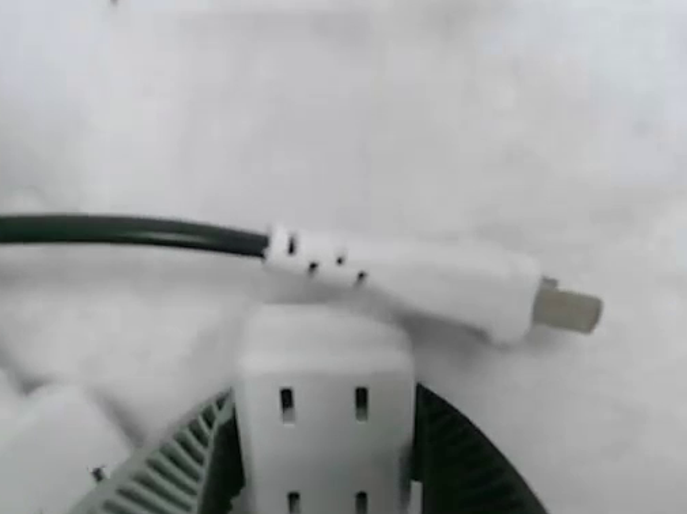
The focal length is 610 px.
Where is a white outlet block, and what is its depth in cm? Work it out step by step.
Position in the image: (323, 437)
Opposite edges: (241, 444), (411, 444)
Size in pixels = 411 - 241 = 170 px
Real size: about 2.8 cm
Distance from the camera = focal length * real size / size in pixels = 610 * 2.8 / 170 = 10.0 cm
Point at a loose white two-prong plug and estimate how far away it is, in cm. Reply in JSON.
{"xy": [415, 278], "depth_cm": 9.8}
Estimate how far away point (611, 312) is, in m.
0.118
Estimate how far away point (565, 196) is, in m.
0.110
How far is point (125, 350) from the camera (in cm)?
12.4
